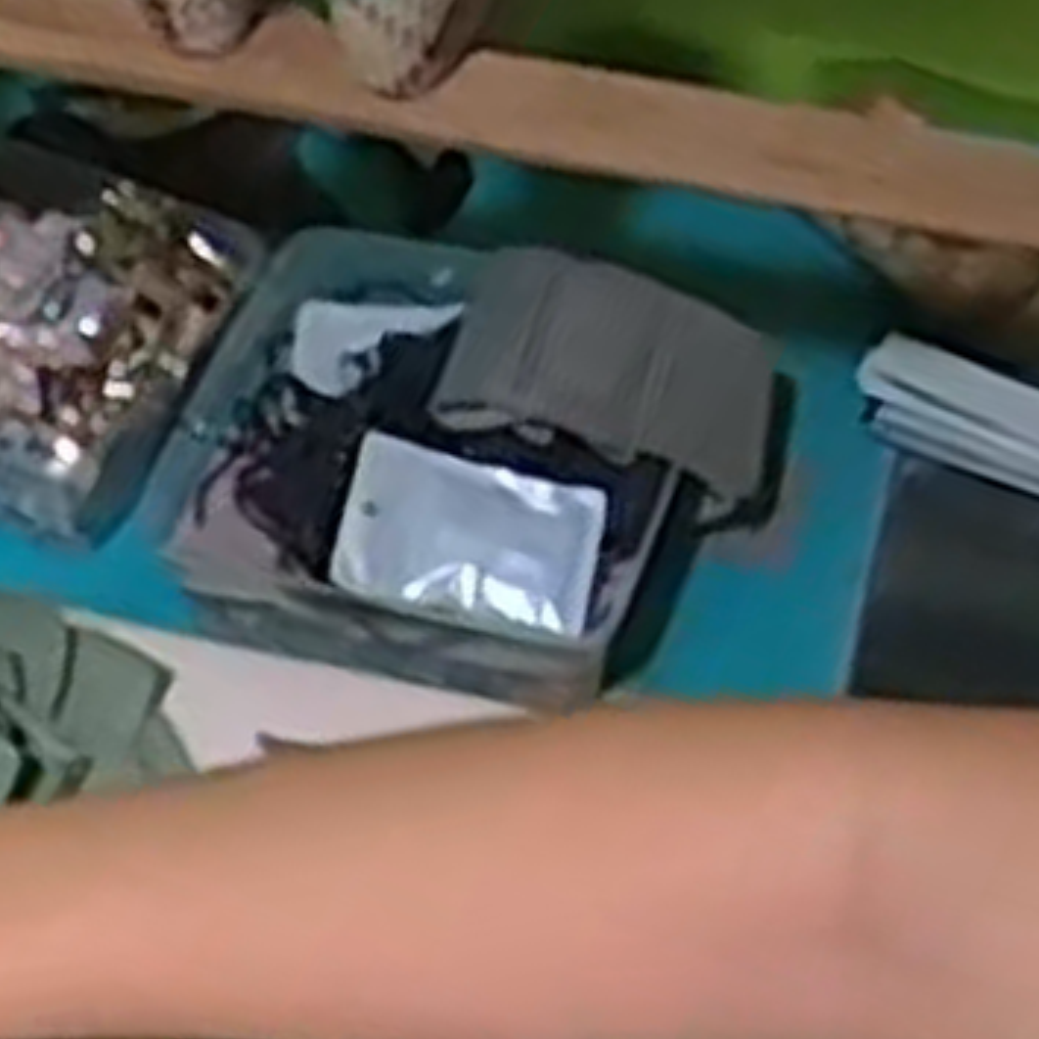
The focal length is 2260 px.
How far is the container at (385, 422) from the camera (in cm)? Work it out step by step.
Edge pixels: (152, 471), (778, 467)
True size ≈ 25.5 cm
Apparent size = √((778 − 152)² + (471 − 467)²) = 626 px
Distance = focal length × true size / apparent size = 2260 × 25.5 / 626 = 92.1 cm
